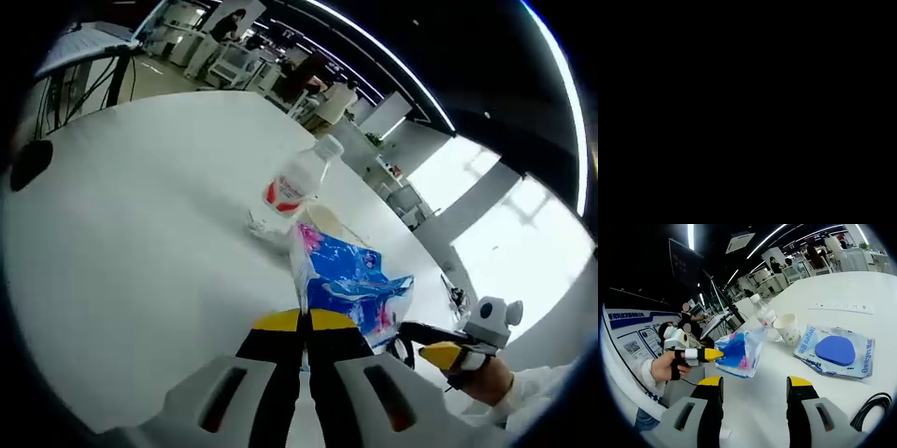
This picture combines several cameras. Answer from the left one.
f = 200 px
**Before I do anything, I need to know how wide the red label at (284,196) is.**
4.7 cm

